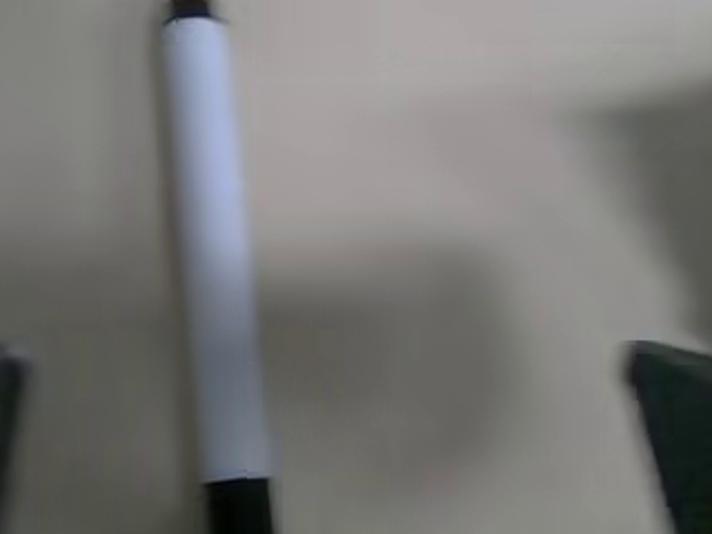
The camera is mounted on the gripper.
what is distance between the spot at [483, 212] and the white marker at [210, 294]
(Unit: millimeters) Answer: Roughly 42 mm
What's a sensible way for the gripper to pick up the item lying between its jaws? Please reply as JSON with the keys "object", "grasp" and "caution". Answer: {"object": "white marker-like stick with black ends", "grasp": "close the jaws across its narrow sides near the middle of the white body", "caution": "squeeze gently, as it looks round and could roll"}
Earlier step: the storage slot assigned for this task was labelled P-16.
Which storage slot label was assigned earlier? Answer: The assigned storage slot was P-16.
What's the range from the camera to the spot at [317, 288]? (Unit: millimeters) Answer: Roughly 125 mm
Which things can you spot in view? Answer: A white marker-like stick with black ends, two dark gripper tips and a beige surface.
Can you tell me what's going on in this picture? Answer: A blurry close-up shows a white, marker-like stick with black ends on a plain beige surface, with dark gripper tips at the left and right edges.
From the camera, how far is the white marker at [210, 294]? (Unit: millimeters) Answer: Roughly 118 mm
